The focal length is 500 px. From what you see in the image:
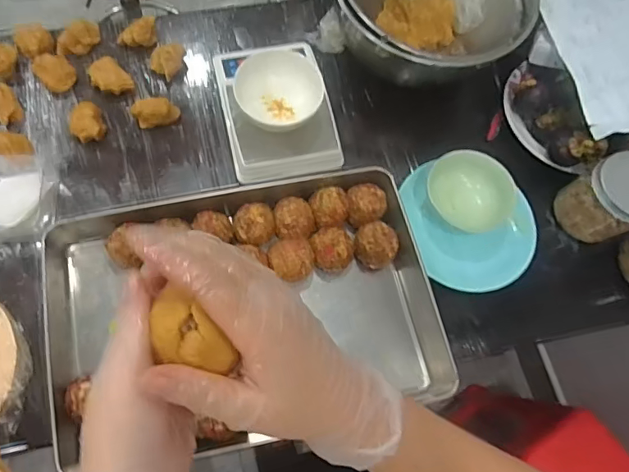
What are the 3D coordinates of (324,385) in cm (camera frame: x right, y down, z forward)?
(0.3, 8.0, 27.6)

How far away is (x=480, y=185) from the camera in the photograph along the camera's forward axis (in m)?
0.688

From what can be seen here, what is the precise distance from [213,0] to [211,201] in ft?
4.480

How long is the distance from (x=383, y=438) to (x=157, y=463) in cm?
12.6

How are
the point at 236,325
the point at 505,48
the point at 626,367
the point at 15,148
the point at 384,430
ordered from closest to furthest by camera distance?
1. the point at 236,325
2. the point at 384,430
3. the point at 15,148
4. the point at 505,48
5. the point at 626,367

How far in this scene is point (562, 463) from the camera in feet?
3.035

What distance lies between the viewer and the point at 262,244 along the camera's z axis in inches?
24.72

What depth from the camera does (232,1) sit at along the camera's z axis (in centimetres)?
175.6

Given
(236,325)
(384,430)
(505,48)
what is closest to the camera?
(236,325)

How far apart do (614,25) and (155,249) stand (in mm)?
706

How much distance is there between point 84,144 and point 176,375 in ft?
1.720

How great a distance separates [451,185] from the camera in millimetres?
691

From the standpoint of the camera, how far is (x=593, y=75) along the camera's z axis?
65.8 centimetres

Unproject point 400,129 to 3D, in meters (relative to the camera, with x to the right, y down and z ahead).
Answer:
(0.131, -0.173, 0.820)

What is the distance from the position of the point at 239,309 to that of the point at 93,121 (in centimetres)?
50.9

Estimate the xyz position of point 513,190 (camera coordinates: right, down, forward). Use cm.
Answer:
(25.2, -6.1, 68.5)

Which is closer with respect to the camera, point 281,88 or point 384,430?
point 384,430

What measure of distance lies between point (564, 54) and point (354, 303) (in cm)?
41.5

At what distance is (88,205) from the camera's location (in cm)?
64.0

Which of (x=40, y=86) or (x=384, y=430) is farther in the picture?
(x=40, y=86)

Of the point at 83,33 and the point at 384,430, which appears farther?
the point at 83,33

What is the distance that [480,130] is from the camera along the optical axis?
823mm

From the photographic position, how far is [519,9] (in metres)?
0.708
